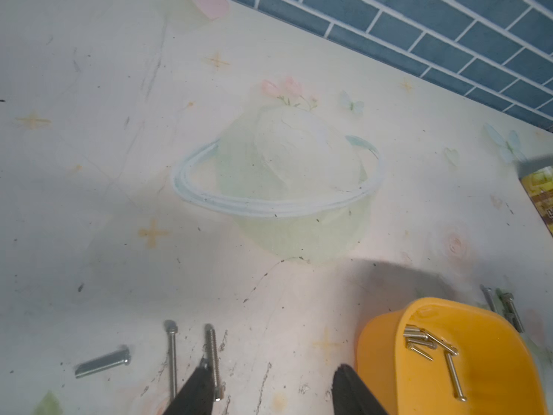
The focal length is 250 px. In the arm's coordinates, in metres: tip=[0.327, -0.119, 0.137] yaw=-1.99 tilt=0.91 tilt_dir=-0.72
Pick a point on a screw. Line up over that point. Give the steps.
Screw: pixel (209, 328)
Where the gripper would land: (218, 351)
Error right in the picture ≈ -0.007 m
Error up in the picture ≈ 0.016 m
Picture right, in the arm's axes = (cos(yaw), sin(yaw)) = (cos(-1.99), sin(-1.99)) = (-0.407, -0.913)
Picture up, in the arm's axes = (-sin(yaw), cos(yaw)) = (0.913, -0.407)
Move = error right × picture right + error up × picture up = -0.007 × (-0.407, -0.913) + 0.016 × (0.913, -0.407) = (0.017, 0.000) m
New position = tip + move = (0.327, -0.119) + (0.017, 0.000) = (0.344, -0.119) m
Length of the move = √(0.017² + 0.000²) = 0.017 m
Lined up already (within 0.02 m)? 0.017 < 0.02, so yes
